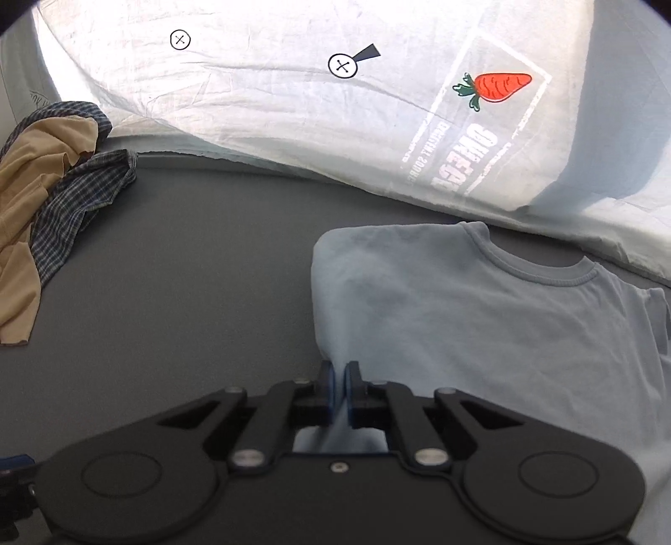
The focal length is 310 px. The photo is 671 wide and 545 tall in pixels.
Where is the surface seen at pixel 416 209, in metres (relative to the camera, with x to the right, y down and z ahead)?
(0.078, -0.087, 0.318)

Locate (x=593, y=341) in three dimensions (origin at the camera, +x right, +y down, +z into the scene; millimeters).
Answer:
(235, 47, 220)

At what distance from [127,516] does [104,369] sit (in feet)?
0.700

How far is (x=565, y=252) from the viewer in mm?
296

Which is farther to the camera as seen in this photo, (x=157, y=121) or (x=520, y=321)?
(x=157, y=121)

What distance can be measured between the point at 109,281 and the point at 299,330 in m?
0.196

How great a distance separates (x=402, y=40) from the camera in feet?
0.673

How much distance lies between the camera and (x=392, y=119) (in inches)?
10.64

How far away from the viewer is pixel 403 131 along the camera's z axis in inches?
10.90

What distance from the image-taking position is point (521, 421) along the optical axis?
6.6 centimetres

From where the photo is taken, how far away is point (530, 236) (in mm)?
307

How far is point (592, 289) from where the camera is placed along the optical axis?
257 millimetres

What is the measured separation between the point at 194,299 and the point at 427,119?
0.265 meters

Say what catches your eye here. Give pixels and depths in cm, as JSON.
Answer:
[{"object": "white printed sheet", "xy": [378, 109], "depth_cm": 26.6}, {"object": "light blue T-shirt", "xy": [482, 331], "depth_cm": 22.6}]

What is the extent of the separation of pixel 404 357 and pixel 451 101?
0.753ft

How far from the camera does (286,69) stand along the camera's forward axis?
25.0 cm

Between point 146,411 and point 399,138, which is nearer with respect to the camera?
point 146,411

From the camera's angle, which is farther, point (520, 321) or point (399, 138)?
point (399, 138)
